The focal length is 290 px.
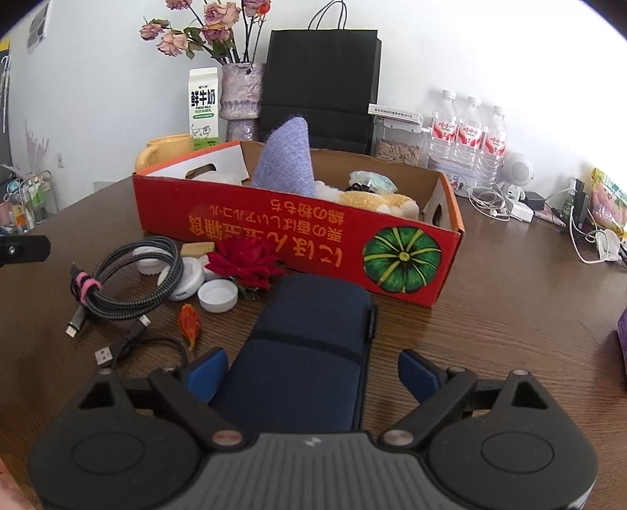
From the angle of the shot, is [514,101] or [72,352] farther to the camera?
[514,101]

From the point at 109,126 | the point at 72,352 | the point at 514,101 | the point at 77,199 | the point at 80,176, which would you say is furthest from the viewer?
the point at 77,199

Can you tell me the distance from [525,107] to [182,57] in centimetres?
97.5

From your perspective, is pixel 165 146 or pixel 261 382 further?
pixel 165 146

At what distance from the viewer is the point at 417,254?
203 mm

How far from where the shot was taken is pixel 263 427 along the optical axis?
0.323 ft

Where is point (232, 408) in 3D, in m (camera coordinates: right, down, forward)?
(-0.033, 0.050, 0.106)

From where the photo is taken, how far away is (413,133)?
0.51m

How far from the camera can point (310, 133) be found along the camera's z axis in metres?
0.58

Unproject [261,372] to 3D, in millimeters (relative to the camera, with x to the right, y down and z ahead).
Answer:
(-23, 38, 119)

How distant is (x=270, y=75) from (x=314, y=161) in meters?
0.33

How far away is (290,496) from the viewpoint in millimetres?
40

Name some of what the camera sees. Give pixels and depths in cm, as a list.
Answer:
- counter (510, 313): 23.0 cm
- navy pouch (310, 345): 13.5 cm
- red box (298, 235): 23.0 cm

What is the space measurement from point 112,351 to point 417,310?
22.7cm

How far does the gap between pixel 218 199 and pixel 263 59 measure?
2.077 ft

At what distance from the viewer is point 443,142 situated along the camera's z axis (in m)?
0.55

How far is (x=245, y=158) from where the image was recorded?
0.44m

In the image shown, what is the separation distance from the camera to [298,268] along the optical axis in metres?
0.25
